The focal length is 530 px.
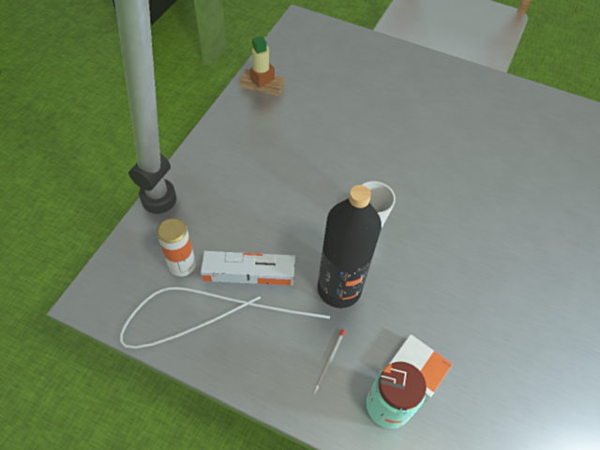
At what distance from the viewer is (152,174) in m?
1.02

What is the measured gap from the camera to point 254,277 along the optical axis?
3.339 feet

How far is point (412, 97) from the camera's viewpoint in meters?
1.34

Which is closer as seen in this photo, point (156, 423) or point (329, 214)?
point (329, 214)

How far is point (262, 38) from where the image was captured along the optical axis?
1217 millimetres

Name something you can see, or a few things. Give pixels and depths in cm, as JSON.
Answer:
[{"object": "block", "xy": [266, 88], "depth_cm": 131.3}, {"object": "bottle", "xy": [348, 248], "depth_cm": 83.1}, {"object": "jar", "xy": [396, 395], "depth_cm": 80.4}]

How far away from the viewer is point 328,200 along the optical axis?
115.5cm

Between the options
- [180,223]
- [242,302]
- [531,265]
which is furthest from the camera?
[531,265]

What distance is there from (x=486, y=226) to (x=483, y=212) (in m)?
0.04

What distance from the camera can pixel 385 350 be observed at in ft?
3.20

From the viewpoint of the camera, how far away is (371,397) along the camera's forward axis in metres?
0.86

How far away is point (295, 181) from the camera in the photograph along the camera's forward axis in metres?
1.18

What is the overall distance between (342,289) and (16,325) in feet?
3.80

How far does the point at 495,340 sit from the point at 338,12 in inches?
76.46

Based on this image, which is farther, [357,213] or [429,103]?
[429,103]

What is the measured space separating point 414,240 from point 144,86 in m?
0.61

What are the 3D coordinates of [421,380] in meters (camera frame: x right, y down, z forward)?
(0.187, 0.239, 0.818)

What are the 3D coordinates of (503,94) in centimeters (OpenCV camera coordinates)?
(52.0, -33.4, 135.6)
